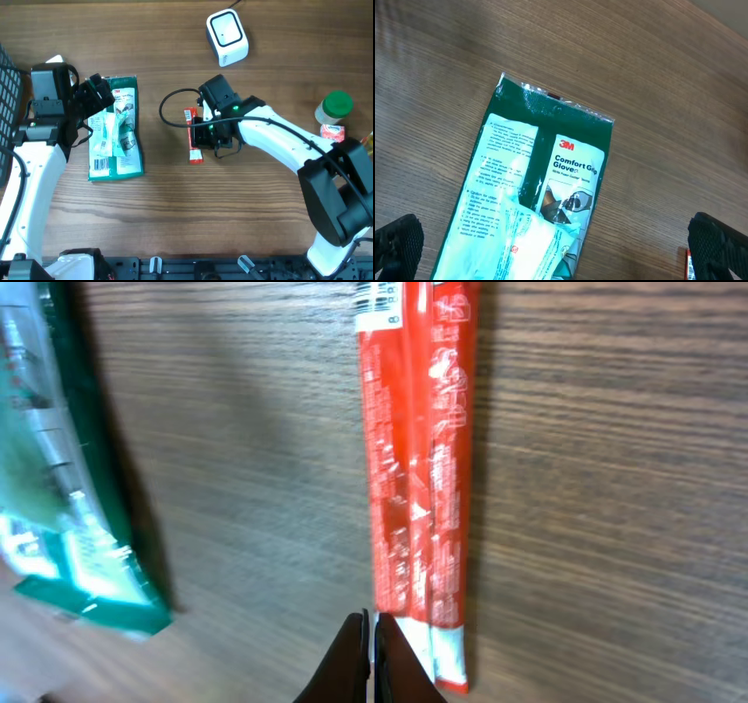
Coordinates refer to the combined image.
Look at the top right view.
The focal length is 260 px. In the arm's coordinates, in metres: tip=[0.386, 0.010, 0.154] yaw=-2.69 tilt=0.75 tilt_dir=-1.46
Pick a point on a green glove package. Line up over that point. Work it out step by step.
Green glove package: at (534, 192)
Where the gripper would land: (509, 212)
Error right in the image ≈ 0.023 m
Error up in the image ≈ 0.019 m
Image right, in the arm's axes = (cos(yaw), sin(yaw)) = (cos(-2.69), sin(-2.69)) = (-0.900, -0.436)
Image up, in the arm's axes = (-sin(yaw), cos(yaw)) = (0.436, -0.900)
Move = error right × image right + error up × image up = 0.023 × (-0.900, -0.436) + 0.019 × (0.436, -0.900) = (-0.012, -0.027) m
Goal = tip + move = (0.386, 0.010) + (-0.012, -0.027) = (0.374, -0.017) m
Length of the move = √((-0.012)² + (-0.027)²) = 0.030 m
Lined up already (within 0.02 m)? 0.030 ≥ 0.02, so no
